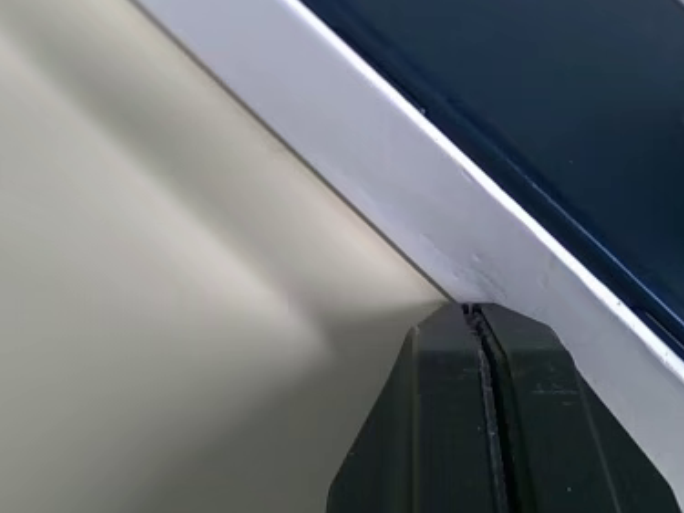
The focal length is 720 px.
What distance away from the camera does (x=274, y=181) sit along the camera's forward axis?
4.23 inches

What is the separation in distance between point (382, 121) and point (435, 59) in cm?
1.4

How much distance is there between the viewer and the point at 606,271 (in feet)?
0.303

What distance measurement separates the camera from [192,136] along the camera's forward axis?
0.109 m

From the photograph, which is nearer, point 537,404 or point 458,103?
point 537,404

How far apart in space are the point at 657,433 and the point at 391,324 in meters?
0.038

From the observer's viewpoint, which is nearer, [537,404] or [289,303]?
[537,404]

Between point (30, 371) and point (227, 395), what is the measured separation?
0.023 m

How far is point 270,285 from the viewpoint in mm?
102

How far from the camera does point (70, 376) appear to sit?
0.295 ft

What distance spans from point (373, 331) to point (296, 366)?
0.039ft

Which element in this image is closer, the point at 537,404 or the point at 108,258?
the point at 537,404

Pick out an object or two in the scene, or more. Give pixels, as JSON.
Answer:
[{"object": "phone", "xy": [590, 79]}]

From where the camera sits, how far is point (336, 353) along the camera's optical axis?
10.0 centimetres

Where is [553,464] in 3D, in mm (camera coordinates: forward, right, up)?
(61, 18, -18)

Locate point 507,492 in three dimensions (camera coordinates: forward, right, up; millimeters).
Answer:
(61, 14, -20)

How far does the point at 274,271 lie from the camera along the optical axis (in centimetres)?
10.3

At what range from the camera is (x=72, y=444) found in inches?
3.39
